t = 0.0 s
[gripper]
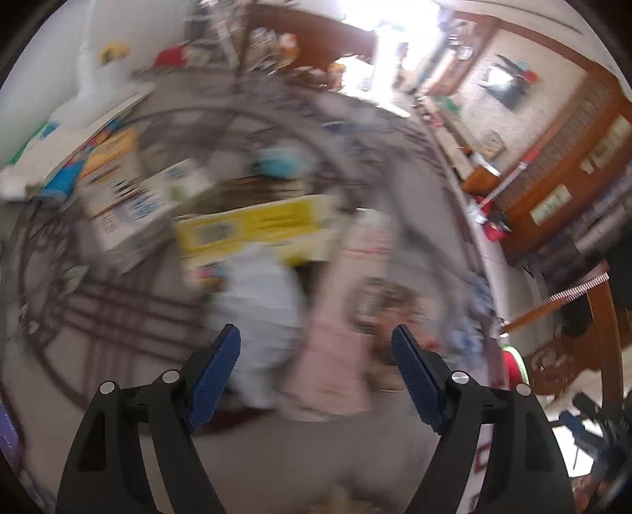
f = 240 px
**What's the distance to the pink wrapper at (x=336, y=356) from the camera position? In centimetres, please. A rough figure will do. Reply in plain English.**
The depth of the pink wrapper at (x=336, y=356) is 15 cm.

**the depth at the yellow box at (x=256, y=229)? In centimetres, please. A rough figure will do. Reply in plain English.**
The yellow box at (x=256, y=229) appears at a camera distance of 19 cm.

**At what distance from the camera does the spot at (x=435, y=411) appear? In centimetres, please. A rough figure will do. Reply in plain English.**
The camera's distance to the spot at (x=435, y=411) comes out to 6 cm.

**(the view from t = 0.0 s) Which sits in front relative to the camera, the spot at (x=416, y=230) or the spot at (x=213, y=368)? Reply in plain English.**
Between the spot at (x=416, y=230) and the spot at (x=213, y=368), the lens is nearest to the spot at (x=213, y=368).

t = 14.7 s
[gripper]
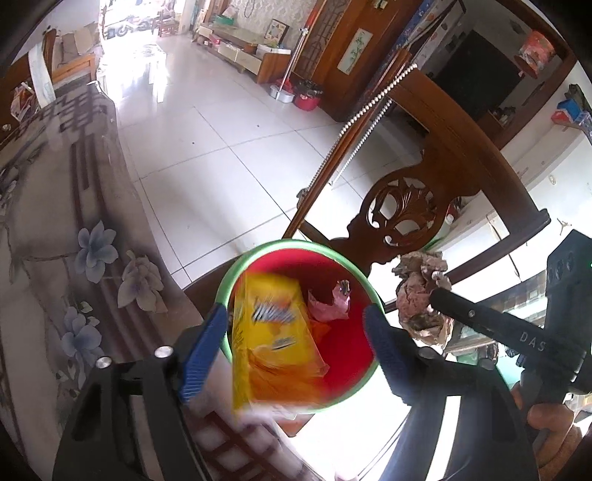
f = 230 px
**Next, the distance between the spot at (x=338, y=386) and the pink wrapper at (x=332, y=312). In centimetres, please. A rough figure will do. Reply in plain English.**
The actual distance between the spot at (x=338, y=386) and the pink wrapper at (x=332, y=312) is close to 13 cm.

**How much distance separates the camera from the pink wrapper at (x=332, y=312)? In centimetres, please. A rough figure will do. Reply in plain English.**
Looking through the camera, the pink wrapper at (x=332, y=312) is about 37 cm away.

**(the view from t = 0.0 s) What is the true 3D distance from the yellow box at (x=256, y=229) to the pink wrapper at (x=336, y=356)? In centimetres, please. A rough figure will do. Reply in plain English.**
Measured point to point, the yellow box at (x=256, y=229) and the pink wrapper at (x=336, y=356) are 11 cm apart.

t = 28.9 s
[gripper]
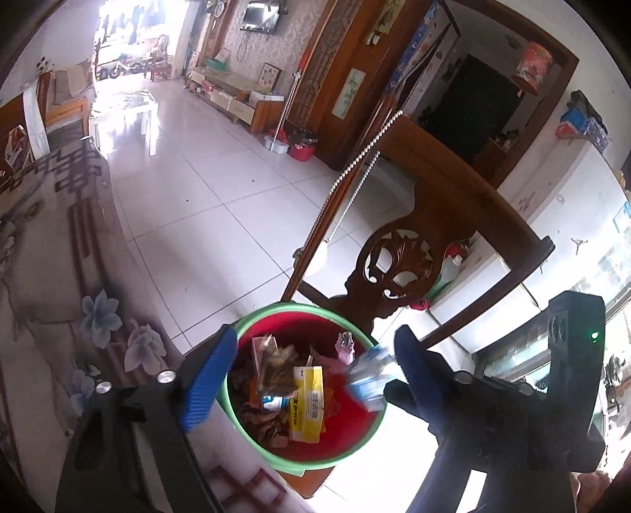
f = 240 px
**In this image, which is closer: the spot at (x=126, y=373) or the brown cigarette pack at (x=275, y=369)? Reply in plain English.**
Of the spot at (x=126, y=373) and the brown cigarette pack at (x=275, y=369), nearest the camera position is the spot at (x=126, y=373).

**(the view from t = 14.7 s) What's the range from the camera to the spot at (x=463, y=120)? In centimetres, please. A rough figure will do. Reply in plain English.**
The spot at (x=463, y=120) sits 26 cm from the camera.

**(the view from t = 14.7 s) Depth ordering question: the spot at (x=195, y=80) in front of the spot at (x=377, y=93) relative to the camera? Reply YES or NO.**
NO

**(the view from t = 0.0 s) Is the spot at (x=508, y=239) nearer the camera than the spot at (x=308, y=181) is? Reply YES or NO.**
NO

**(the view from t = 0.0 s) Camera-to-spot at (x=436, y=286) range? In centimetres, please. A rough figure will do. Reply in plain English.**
As far as I can tell, the spot at (x=436, y=286) is 27 cm from the camera.

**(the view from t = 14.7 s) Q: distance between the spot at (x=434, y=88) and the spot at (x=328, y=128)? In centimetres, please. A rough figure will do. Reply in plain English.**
The spot at (x=434, y=88) and the spot at (x=328, y=128) sit about 171 cm from each other.

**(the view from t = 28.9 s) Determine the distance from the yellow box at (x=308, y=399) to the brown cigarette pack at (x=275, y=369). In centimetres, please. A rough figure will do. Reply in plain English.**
Taking depth into account, the yellow box at (x=308, y=399) and the brown cigarette pack at (x=275, y=369) are 6 cm apart.

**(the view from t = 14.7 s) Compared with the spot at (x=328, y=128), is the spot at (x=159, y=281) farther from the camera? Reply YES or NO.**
NO

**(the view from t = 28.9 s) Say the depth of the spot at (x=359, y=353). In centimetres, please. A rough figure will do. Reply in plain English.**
Measured from the camera, the spot at (x=359, y=353) is 37 cm away.

